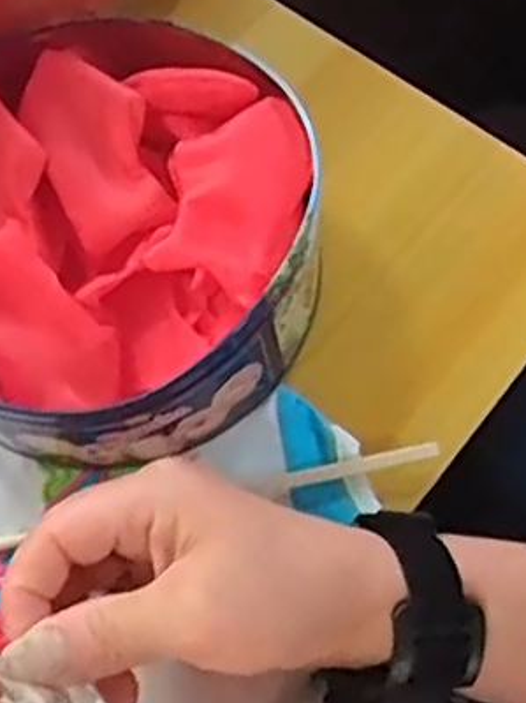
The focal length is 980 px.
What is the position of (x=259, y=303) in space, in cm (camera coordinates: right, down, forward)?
(-0.1, -1.9, 38.0)

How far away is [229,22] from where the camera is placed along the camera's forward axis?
525 millimetres

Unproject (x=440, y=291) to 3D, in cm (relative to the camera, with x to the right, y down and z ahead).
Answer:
(8.5, -2.9, 46.6)

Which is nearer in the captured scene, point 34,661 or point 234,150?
point 34,661

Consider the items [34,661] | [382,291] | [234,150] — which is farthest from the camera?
[382,291]

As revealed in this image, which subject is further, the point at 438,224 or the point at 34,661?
the point at 438,224

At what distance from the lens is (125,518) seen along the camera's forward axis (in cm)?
34.1

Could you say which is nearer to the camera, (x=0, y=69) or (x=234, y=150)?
(x=234, y=150)

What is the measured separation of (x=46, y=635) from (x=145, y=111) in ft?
0.733

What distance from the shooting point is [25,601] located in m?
0.338

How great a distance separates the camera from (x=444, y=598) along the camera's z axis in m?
0.355

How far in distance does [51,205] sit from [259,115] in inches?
4.02

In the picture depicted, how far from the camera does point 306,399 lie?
0.452 metres

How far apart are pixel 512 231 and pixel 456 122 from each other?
6.3cm

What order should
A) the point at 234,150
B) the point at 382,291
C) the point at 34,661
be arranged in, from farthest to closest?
the point at 382,291 > the point at 234,150 > the point at 34,661

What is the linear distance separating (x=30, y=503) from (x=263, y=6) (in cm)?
28.5

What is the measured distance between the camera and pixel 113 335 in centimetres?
41.7

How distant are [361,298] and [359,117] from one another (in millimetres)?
99

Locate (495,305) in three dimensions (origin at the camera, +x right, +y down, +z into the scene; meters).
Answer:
(0.111, -0.022, 0.466)

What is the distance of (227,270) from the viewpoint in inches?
15.14

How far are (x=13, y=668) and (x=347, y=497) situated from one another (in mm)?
152

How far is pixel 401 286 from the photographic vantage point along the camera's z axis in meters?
0.465

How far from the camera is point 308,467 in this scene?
0.423m
